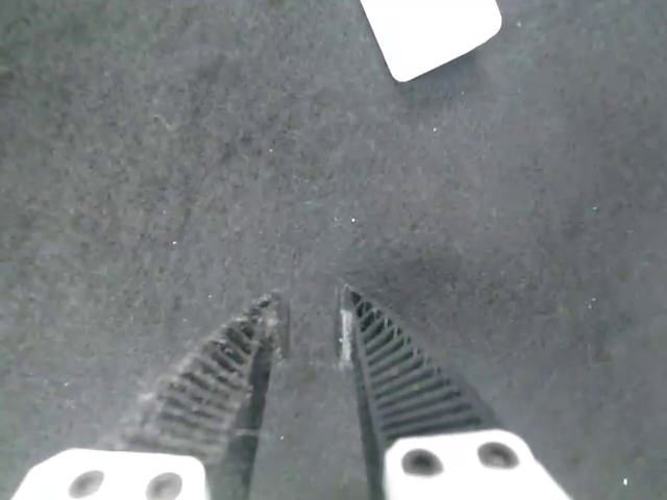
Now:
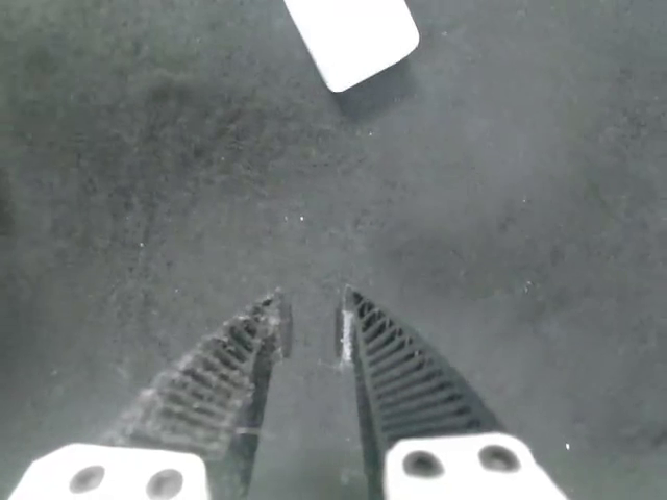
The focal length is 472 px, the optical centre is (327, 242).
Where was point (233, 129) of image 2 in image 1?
[285, 118]
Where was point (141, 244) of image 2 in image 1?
[174, 242]
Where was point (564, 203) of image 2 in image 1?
[635, 213]
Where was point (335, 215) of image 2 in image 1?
[390, 217]
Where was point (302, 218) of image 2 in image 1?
[354, 219]
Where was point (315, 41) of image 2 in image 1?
[388, 20]
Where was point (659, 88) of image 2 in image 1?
out of view
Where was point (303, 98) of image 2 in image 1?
[363, 86]
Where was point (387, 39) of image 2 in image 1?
[469, 21]
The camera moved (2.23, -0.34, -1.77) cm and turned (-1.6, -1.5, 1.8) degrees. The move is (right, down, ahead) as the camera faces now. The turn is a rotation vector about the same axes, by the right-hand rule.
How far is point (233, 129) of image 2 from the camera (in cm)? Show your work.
Same point in image 1: (285, 118)
Lens distortion: small
With the camera's turn undone = (285, 118) rotated by (1.6, 1.5, -1.8) degrees = (293, 105)
Parallax in x = 293 - 233 = 60 px
Pixels from centre = 293 - 327 = -34 px
Depth = (focal length × move right - pixels from centre × move ahead) / parallax = (472 × 2.23 - (-34) × (-1.77)) / 60 = (1052.56 - 60.18) / 60 = 992.38 / 60 = 16.5 cm
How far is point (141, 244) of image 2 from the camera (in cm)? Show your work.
Same point in image 1: (174, 242)
Lens distortion: small
With the camera's turn undone = (174, 242) rotated by (1.6, 1.5, -1.8) degrees = (187, 233)
Parallax in x = 187 - 141 = 46 px
Pixels from centre = 187 - 327 = -140 px
Depth = (focal length × move right - pixels from centre × move ahead) / parallax = (472 × 2.23 - (-140) × (-1.77)) / 46 = (1052.56 - 247.8) / 46 = 804.76 / 46 = 17.5 cm
